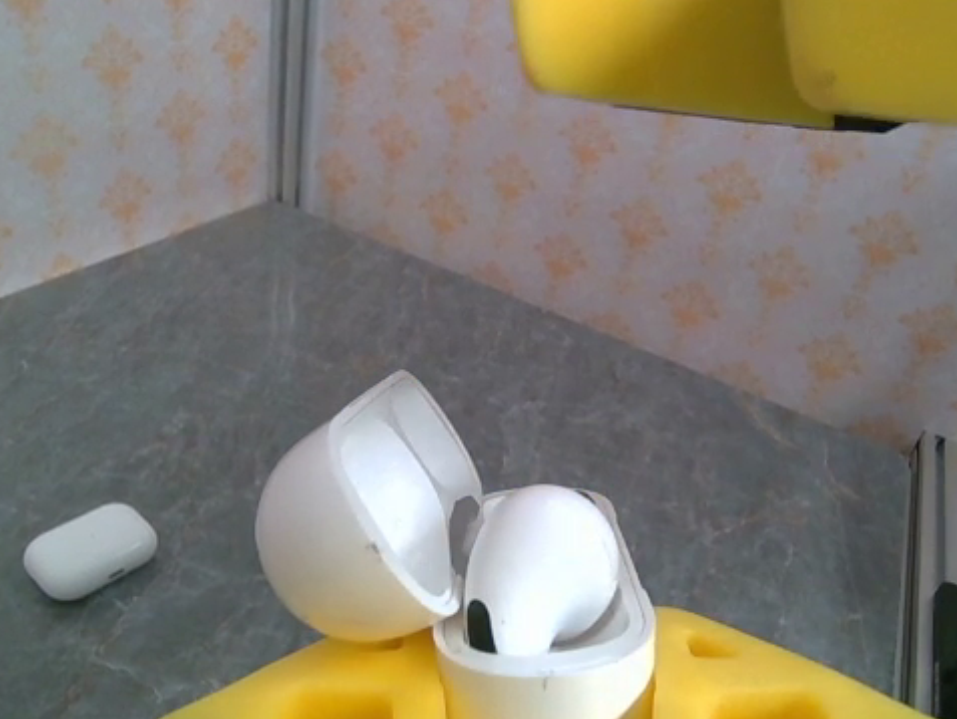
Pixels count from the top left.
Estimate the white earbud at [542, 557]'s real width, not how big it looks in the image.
1.4 cm
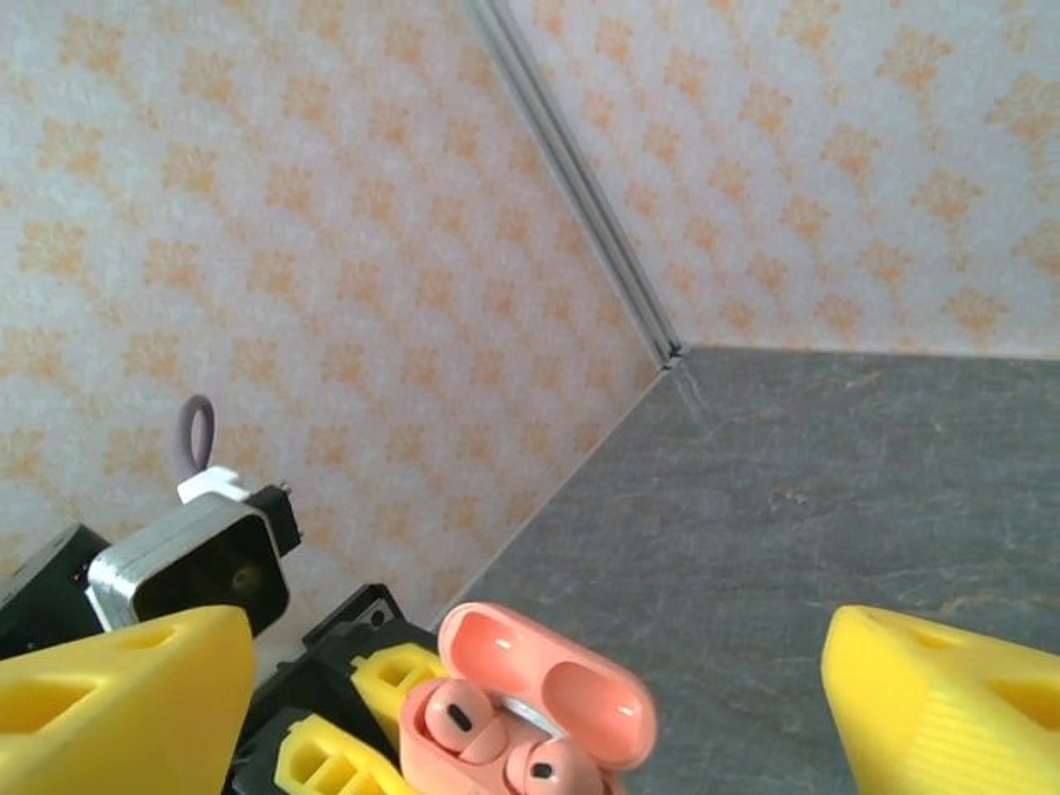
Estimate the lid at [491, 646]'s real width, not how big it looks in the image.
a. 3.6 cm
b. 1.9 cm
b.
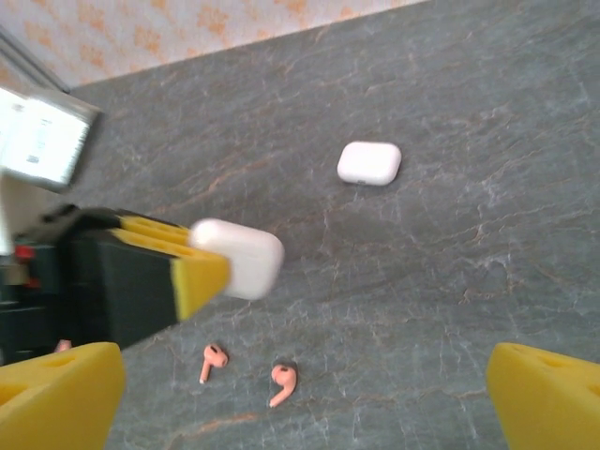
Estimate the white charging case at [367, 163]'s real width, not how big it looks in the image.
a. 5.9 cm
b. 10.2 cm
a.
